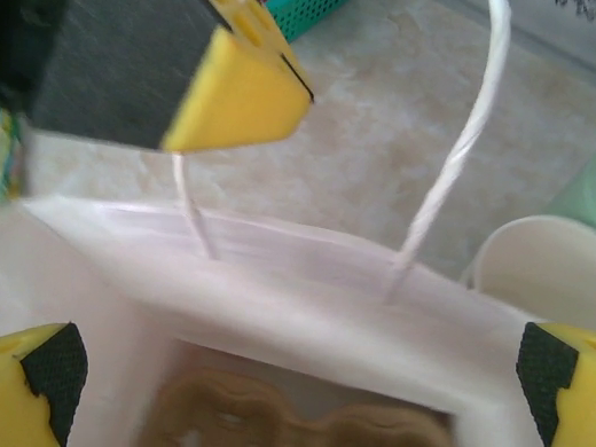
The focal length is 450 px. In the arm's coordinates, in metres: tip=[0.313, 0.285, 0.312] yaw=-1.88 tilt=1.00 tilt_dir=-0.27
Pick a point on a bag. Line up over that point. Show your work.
Bag: pixel (312, 281)
Where the gripper would land: (327, 422)
Error right in the image ≈ -0.001 m
Error up in the image ≈ 0.044 m
Image right, in the arm's axes = (cos(yaw), sin(yaw)) = (cos(-1.88), sin(-1.88)) = (-0.304, -0.953)
Image up, in the arm's axes = (-sin(yaw), cos(yaw)) = (0.953, -0.304)
Move = error right · image right + error up · image up = -0.001 · (-0.304, -0.953) + 0.044 · (0.953, -0.304) = (0.042, -0.012) m
Target = tip + move = (0.313, 0.285) + (0.042, -0.012) = (0.355, 0.273) m
Length of the move = √(0.042² + (-0.012)²) = 0.044 m
Lined up to begin with (within 0.02 m)? 0.044 ≥ 0.02, so no
